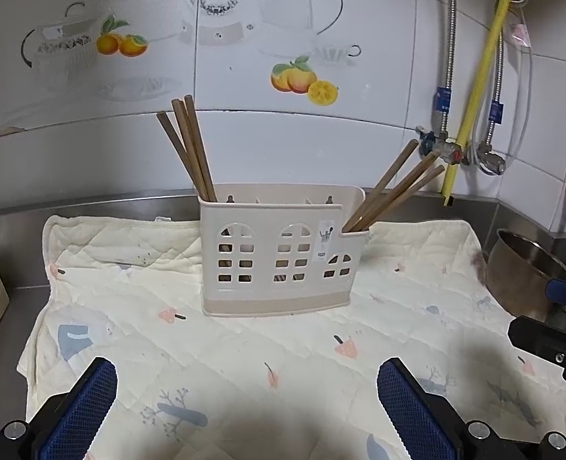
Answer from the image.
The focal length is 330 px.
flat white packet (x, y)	not in this picture
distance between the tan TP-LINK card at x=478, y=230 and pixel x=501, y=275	can't see any tan TP-LINK card
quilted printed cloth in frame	yes
